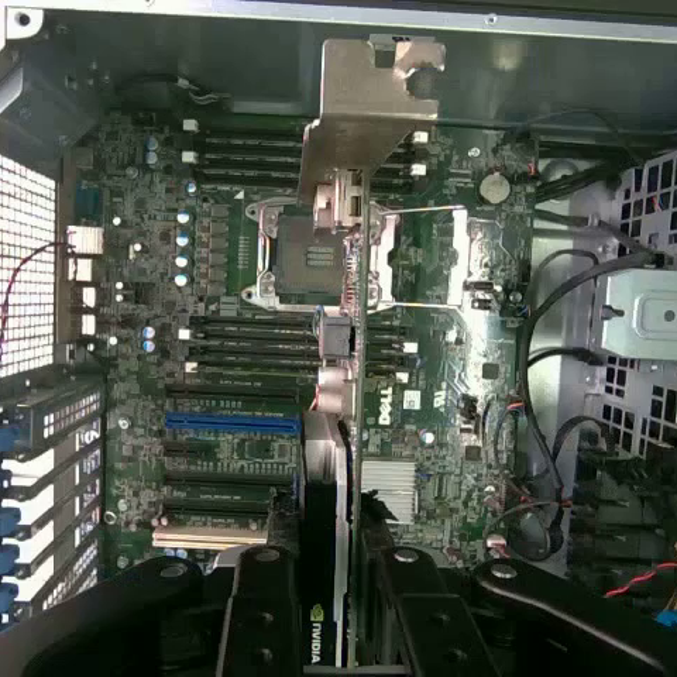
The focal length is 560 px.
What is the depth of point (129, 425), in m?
0.396
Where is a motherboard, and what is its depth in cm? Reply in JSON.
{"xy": [215, 310], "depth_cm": 38.3}
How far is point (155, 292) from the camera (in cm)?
38.4
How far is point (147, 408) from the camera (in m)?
0.393
